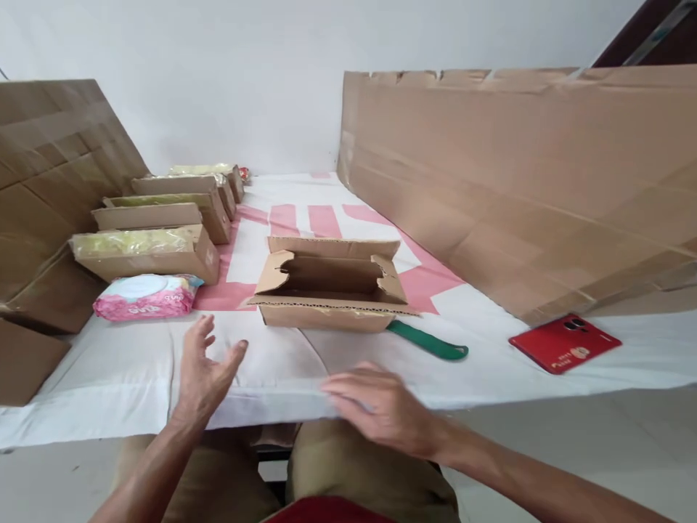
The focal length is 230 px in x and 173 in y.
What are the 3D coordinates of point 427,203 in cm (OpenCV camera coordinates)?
(17.4, -17.8, 58.5)

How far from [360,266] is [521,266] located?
10.97 inches

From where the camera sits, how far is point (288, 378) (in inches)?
13.77

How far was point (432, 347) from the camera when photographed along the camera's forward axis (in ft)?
1.410

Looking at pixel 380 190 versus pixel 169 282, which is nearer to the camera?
pixel 169 282

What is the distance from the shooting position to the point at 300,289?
1.555 ft

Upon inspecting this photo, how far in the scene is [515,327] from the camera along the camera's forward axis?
1.657ft

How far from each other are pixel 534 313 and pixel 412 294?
0.651 feet

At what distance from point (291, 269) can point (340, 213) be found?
1.402 ft

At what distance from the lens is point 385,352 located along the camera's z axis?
41.4 cm

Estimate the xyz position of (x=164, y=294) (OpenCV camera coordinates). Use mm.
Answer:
(-332, 80, 352)

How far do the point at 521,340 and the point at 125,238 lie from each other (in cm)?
74.4

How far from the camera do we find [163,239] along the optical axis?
34.9 cm

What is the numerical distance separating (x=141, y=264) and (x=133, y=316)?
13.5 cm

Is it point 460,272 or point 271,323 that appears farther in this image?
point 460,272

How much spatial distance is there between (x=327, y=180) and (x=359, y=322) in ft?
2.885

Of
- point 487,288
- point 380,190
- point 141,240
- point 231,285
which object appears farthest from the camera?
point 380,190

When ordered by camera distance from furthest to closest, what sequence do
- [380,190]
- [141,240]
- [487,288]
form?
1. [380,190]
2. [487,288]
3. [141,240]

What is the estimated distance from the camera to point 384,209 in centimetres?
74.1

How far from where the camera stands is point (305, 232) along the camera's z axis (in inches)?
25.54

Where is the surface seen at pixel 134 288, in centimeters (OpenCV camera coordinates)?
(-38.7, 6.4, 34.2)

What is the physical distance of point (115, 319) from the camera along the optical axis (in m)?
0.348

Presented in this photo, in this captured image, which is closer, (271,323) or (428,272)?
(271,323)
